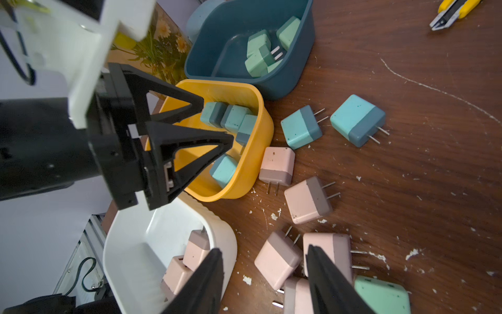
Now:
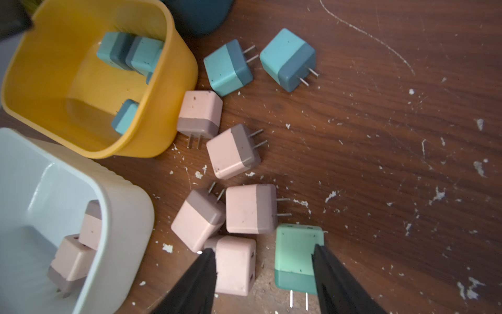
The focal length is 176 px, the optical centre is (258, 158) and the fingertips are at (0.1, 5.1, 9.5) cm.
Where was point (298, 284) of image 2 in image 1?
out of view
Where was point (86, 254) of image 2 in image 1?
[187, 274]
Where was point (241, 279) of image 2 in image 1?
out of view
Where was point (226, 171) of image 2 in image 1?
[303, 218]
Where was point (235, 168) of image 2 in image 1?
[311, 216]
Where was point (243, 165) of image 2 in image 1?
[318, 214]
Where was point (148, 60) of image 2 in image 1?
[237, 123]
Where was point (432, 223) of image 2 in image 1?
out of view
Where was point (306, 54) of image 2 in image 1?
[376, 116]
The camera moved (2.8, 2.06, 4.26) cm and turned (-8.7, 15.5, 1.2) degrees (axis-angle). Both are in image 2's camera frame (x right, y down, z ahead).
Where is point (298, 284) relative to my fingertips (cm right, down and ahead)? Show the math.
Match in image 1: out of view, so can't triangulate
Depth ≈ 14.7 cm
Right of the camera ≈ 3.4 cm
Down from the camera ≈ 9.9 cm
Offset = (right, down, depth) - fingertips = (3.4, 9.9, 14.7) - (0.1, 5.1, 9.5) = (3.3, 4.8, 5.2) cm
Between the fingers? no
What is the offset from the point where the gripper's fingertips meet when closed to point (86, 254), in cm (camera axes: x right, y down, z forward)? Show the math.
Match in image 1: (187, 274)
Lens distortion: small
Corrected for the turn = (187, 274) rotated by (8.7, -15.5, -1.2) degrees = (136, 255)
Parallax in x = 136 - 86 = 50 px
Pixels from centre = 136 - 258 = -122 px
Depth = (focal length * move right - pixels from centre * move ahead) / parallax = (176 * 2.8 - (-122) * 4.26) / 50 = (492.8 - (-519.72)) / 50 = 1012.52 / 50 = 20.3 cm
Right of the camera ≈ -20.0 cm
Down from the camera ≈ 10.4 cm
Offset = (right, down, depth) - fingertips = (-20.0, 10.4, 20.3) - (0.1, 5.1, 9.5) = (-20.1, 5.3, 10.8) cm
Between the fingers? no
